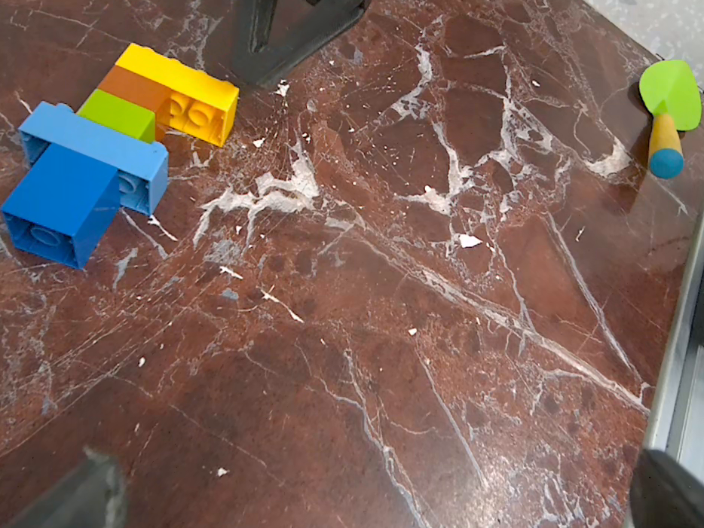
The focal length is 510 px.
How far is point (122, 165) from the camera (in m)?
0.246
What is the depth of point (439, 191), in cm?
35.5
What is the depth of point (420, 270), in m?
0.314
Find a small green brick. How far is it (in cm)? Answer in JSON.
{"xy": [109, 110], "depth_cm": 26.1}
